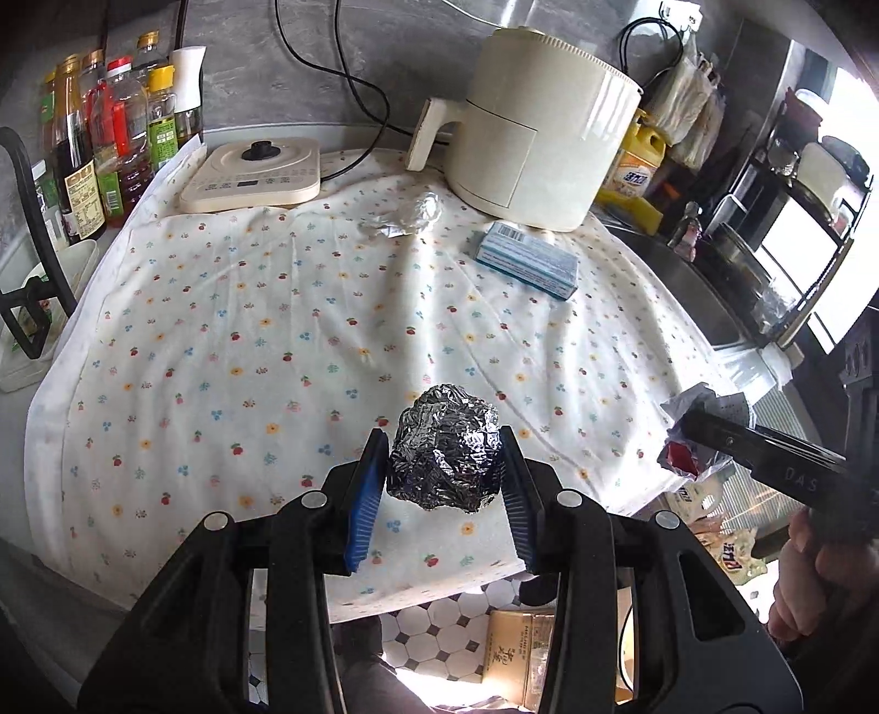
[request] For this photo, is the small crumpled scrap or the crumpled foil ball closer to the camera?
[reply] crumpled foil ball
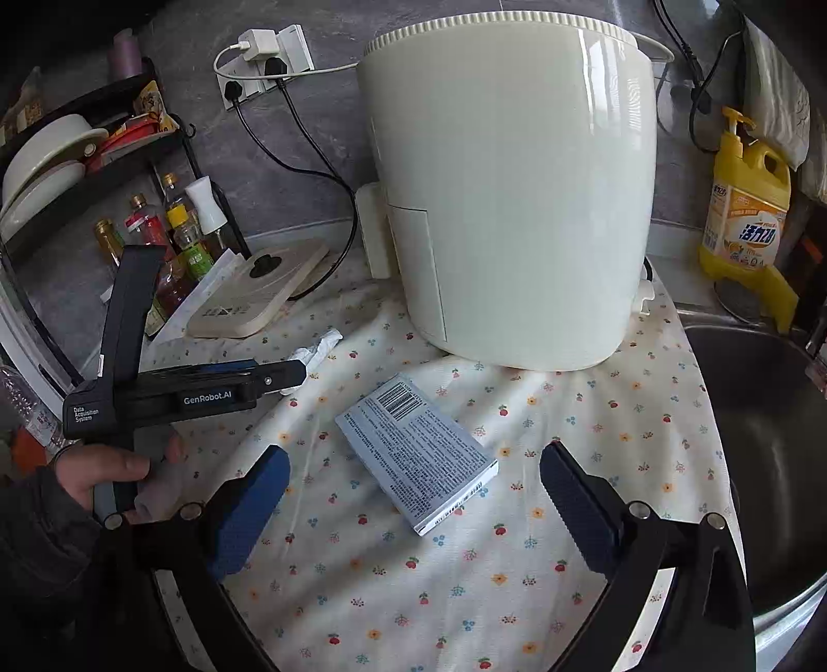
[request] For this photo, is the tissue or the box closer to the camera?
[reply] box
